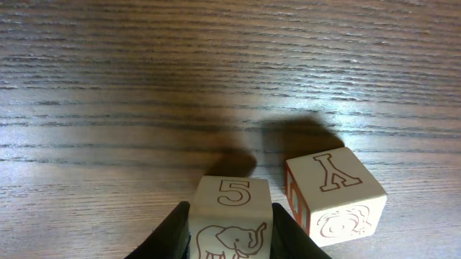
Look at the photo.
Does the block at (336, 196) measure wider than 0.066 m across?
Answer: no
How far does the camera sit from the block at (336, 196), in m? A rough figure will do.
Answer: I'd estimate 0.09 m.
